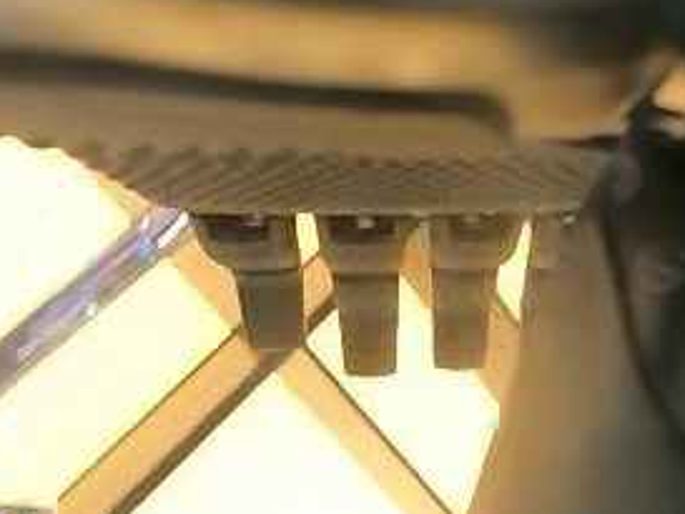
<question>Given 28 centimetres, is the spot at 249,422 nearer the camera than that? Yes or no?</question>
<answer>no</answer>
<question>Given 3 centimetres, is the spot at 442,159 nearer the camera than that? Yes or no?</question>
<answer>no</answer>
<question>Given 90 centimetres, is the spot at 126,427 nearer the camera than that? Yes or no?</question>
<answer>yes</answer>
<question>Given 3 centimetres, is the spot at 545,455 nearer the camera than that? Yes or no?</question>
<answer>no</answer>
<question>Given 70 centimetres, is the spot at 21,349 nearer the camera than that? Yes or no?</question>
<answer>yes</answer>
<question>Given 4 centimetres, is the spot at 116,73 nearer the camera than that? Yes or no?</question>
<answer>no</answer>
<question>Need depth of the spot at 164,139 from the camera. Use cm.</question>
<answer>Estimated at 7.2 centimetres.</answer>
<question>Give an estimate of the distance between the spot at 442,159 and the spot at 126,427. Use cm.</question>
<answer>I'd say 53.4 centimetres.</answer>
